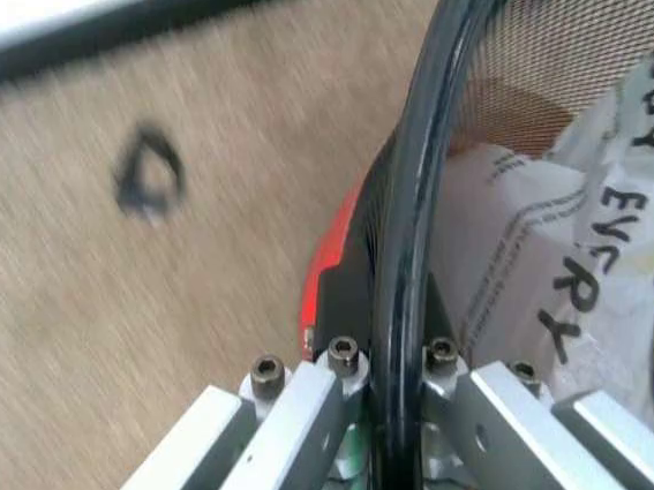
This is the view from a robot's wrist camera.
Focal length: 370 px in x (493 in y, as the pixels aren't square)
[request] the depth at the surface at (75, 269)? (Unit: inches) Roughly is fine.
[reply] The depth is 14 inches.
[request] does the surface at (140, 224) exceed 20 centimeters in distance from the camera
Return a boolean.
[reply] true
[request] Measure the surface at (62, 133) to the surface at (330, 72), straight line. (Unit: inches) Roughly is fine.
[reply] I'd say 10 inches.
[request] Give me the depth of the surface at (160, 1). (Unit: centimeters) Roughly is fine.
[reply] Roughly 35 centimeters.
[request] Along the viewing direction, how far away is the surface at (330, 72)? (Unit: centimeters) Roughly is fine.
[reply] Close to 40 centimeters.
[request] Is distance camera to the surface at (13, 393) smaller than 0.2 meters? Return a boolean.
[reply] false
